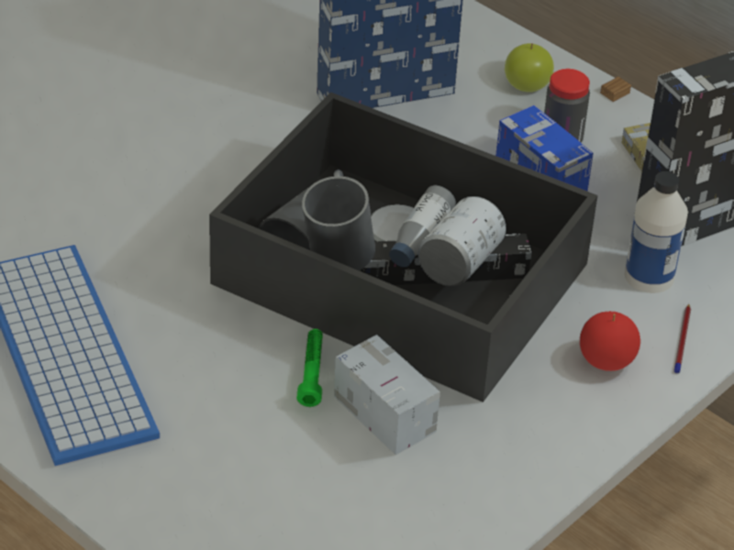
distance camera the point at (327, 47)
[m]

2.86m

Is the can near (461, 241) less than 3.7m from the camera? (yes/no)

yes

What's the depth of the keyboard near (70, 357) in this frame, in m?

2.52m

